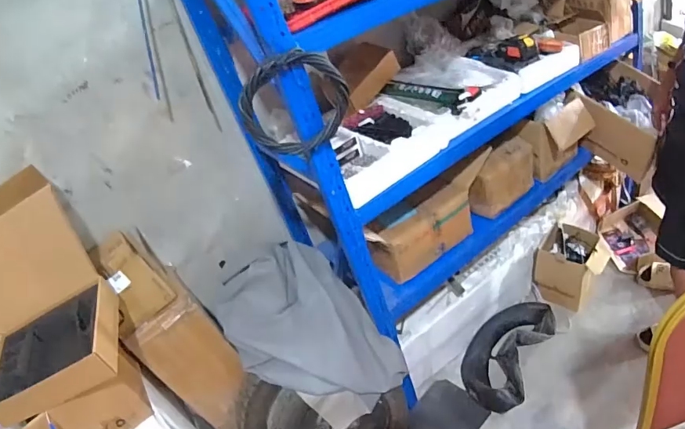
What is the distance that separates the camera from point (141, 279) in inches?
45.68

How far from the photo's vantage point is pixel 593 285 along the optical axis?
1723mm

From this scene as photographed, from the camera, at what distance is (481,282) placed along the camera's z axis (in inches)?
63.22

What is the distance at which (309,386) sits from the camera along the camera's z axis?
1.288 m

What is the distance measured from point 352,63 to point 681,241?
1.096m

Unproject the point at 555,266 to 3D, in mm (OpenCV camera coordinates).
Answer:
(748, 162, 1570)

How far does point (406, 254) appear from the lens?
1.285 m

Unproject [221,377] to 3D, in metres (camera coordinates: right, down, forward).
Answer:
(-0.350, 0.460, 1.298)

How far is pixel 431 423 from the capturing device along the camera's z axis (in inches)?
60.29

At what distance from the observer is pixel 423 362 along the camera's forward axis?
5.225ft

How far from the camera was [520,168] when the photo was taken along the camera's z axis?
4.497 feet

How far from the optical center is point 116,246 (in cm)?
112.1

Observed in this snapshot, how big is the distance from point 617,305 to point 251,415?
1413 mm

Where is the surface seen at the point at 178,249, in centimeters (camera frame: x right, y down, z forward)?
(-46.7, 9.0, 131.5)

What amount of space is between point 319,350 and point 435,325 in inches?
18.31

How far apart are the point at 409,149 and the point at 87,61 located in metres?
0.787
